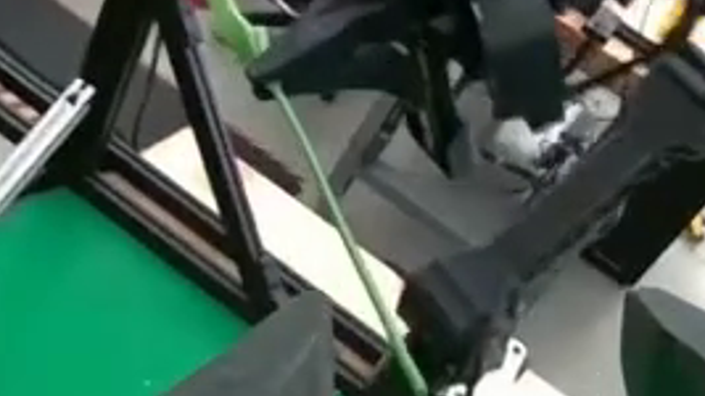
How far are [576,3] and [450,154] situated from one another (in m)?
0.099

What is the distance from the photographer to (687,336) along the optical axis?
0.090m

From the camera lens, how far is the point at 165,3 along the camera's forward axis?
2.218 feet

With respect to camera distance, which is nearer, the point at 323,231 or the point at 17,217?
the point at 17,217

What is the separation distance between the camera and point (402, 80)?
41.4 centimetres

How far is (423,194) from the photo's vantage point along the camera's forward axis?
234.4 centimetres

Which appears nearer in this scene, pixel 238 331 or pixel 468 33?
pixel 468 33

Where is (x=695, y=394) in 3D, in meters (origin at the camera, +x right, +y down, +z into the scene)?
(0.034, 0.020, 0.084)

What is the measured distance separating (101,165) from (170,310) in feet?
0.531

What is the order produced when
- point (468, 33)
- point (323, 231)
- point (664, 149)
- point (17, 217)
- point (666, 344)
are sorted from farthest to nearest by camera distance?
point (323, 231) > point (17, 217) > point (664, 149) > point (468, 33) > point (666, 344)

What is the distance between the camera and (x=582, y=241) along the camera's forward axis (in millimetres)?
677

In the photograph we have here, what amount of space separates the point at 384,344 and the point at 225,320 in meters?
0.148

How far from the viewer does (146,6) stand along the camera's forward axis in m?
0.682

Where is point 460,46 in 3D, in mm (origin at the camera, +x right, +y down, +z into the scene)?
(51, -71, 399)

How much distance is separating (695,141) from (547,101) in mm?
297

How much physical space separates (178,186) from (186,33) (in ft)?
0.616

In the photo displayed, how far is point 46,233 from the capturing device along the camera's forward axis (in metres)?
0.751

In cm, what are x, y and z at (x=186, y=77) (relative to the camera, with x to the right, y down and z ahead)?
(-13.4, -9.7, 69.6)

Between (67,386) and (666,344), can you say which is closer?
(666,344)

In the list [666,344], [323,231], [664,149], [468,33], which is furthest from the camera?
[323,231]

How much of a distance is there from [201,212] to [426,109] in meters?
0.427

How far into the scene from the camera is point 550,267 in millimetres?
672

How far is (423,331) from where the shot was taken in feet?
2.271
